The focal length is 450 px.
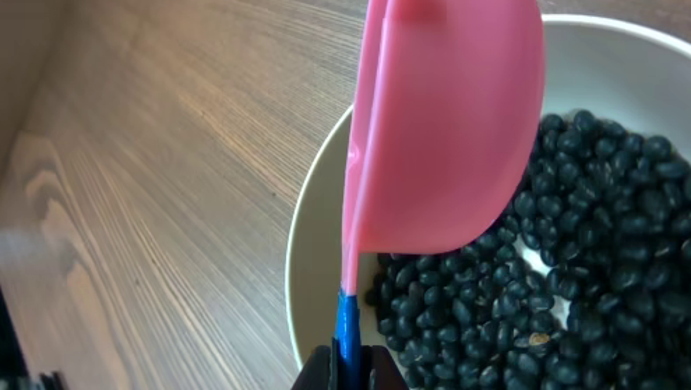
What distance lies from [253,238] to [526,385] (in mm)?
238

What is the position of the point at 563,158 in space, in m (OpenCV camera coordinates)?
(0.085, -0.014, 0.175)

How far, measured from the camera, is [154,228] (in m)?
0.44

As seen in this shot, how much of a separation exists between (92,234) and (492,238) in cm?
48.2

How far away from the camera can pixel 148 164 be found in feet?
1.54

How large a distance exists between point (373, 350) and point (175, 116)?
41.9 centimetres

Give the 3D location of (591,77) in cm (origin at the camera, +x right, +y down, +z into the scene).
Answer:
(8.7, -4.1, 15.8)

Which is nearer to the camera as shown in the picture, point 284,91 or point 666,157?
point 666,157

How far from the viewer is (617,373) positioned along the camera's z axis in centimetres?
15.5

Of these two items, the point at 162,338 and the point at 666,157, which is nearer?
the point at 666,157

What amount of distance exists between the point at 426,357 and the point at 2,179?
813 millimetres

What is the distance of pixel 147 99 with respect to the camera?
492mm

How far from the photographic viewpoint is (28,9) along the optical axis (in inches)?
26.11

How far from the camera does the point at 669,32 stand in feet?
0.69

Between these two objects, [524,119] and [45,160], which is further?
[45,160]

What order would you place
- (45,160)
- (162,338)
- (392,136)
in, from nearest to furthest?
(392,136) < (162,338) < (45,160)

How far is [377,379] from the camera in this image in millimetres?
75

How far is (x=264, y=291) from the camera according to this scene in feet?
1.12

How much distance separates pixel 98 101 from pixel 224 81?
0.822 feet

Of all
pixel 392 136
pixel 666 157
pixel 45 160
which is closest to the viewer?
pixel 392 136

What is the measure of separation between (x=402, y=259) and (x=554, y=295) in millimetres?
66

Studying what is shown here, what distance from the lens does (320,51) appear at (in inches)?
13.62

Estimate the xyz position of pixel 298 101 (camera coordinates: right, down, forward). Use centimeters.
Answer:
(-3.6, -7.2, 35.1)
